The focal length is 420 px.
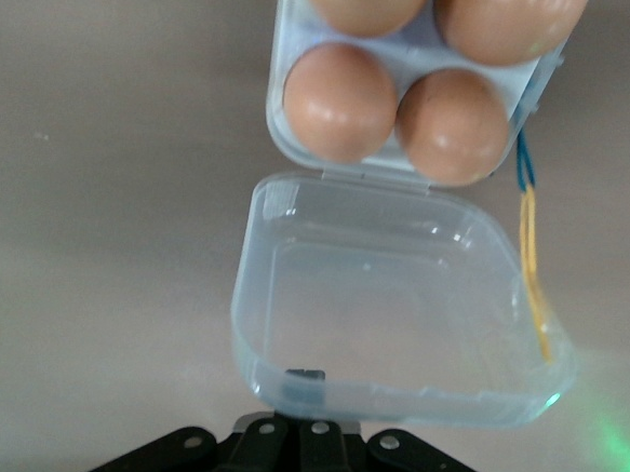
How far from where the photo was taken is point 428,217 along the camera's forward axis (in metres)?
0.23

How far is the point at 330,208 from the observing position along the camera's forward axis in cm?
22.6

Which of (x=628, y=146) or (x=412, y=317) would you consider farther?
(x=412, y=317)

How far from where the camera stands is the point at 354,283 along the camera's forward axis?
0.25m

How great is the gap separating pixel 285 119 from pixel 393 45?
1.99 inches

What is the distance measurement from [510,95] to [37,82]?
20.7cm

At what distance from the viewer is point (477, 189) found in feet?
0.76

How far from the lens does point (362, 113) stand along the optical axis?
152 mm

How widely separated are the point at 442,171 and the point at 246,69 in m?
0.10

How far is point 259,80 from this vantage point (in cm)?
19.2

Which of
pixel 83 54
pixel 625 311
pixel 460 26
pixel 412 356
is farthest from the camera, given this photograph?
pixel 625 311

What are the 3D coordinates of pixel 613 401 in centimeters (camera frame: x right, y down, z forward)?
(29.3, 16.3, 39.8)

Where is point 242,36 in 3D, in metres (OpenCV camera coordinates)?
(-0.031, -0.085, 0.179)

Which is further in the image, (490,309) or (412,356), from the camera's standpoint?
(412,356)

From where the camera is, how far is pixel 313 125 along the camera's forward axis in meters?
0.16

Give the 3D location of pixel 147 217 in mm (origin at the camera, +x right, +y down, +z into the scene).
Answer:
(-95, -10, 241)

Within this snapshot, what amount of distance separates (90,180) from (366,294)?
168mm

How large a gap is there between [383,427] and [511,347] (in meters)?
0.10

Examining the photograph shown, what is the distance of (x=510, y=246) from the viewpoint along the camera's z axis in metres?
0.24

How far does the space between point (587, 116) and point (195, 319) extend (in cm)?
26.9

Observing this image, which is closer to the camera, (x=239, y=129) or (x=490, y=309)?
(x=239, y=129)

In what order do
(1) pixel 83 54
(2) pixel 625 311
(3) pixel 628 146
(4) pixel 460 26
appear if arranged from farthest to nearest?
(2) pixel 625 311
(3) pixel 628 146
(1) pixel 83 54
(4) pixel 460 26

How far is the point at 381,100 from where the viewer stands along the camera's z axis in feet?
0.50
